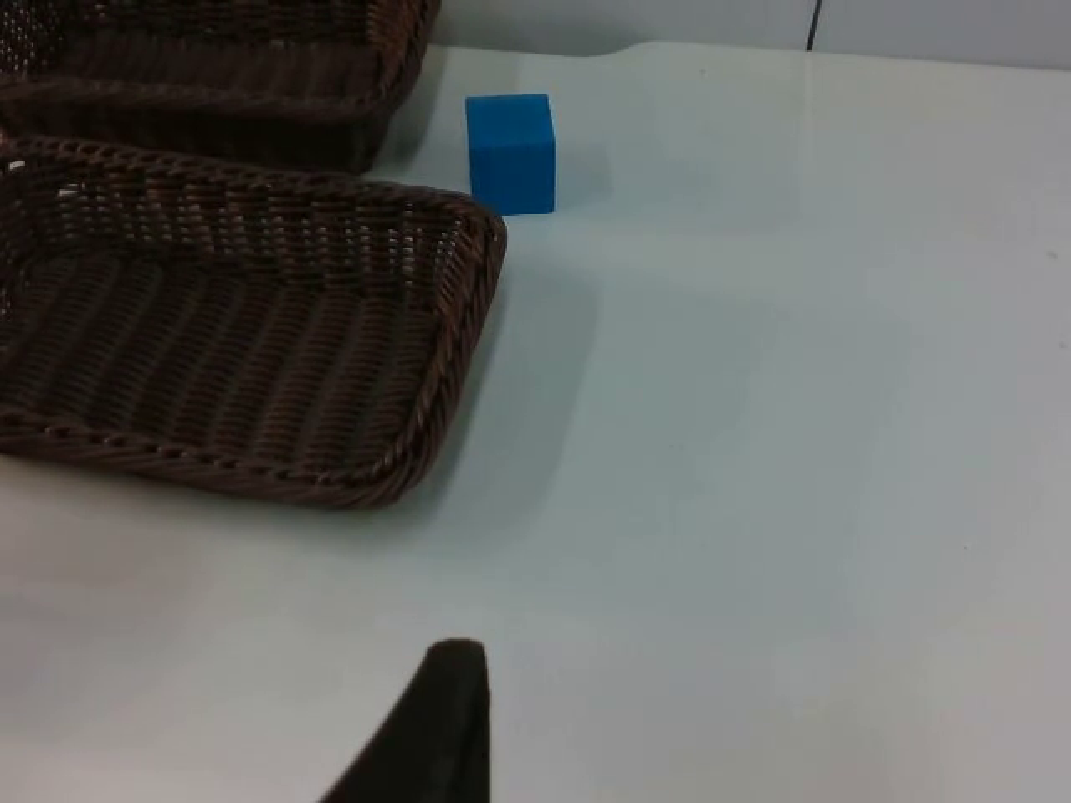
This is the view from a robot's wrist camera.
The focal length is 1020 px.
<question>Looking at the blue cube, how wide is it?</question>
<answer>1.9in</answer>
